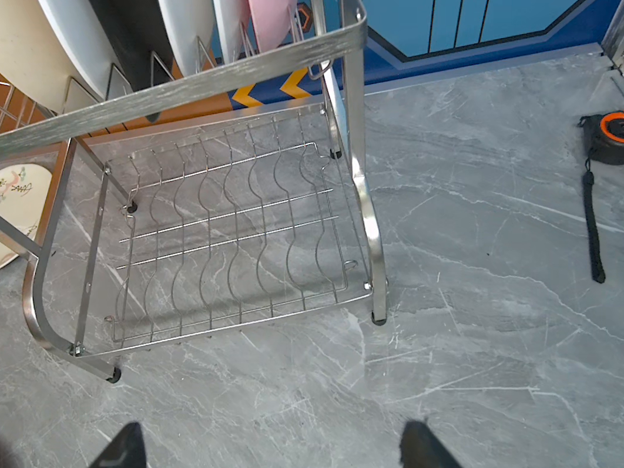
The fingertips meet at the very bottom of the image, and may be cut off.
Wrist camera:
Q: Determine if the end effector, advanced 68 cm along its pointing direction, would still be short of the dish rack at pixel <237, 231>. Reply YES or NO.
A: NO
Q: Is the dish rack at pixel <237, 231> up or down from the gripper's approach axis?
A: Down
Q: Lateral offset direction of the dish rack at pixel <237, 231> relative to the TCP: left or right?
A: Left
